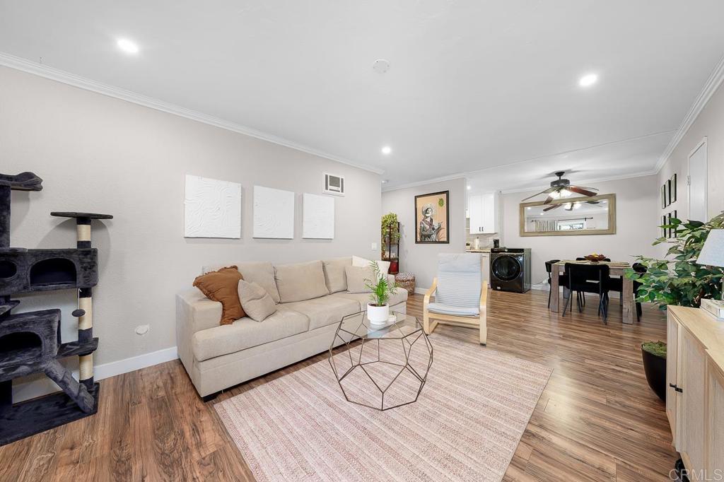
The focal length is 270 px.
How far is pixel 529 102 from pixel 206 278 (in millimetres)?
3480

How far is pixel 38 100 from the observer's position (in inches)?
81.2

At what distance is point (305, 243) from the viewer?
378 cm

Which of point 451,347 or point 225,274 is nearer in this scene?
point 225,274

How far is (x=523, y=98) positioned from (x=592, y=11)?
0.98 m

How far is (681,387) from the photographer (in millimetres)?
1344

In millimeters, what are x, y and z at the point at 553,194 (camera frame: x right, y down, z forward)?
(3991, -981, 5531)

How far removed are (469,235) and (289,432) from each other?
671cm

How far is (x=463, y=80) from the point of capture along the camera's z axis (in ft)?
7.44

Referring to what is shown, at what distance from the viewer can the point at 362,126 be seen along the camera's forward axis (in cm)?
318

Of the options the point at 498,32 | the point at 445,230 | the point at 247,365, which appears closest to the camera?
the point at 498,32

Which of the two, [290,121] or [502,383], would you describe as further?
[290,121]

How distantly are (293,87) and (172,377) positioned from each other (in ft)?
9.08

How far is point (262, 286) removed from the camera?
2826 millimetres

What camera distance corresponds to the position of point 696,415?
112 cm

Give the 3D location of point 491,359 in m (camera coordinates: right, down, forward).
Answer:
(1.28, 1.17, 2.62)

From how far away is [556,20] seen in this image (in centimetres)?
163

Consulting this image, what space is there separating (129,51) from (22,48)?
2.34ft

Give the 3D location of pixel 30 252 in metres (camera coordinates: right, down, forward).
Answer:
(-2.20, 0.08, 1.76)

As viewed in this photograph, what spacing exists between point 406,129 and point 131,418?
3637 mm

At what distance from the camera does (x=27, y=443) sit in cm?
156

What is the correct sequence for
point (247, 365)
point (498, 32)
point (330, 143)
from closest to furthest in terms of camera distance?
point (498, 32), point (247, 365), point (330, 143)

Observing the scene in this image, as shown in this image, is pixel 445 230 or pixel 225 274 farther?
pixel 445 230
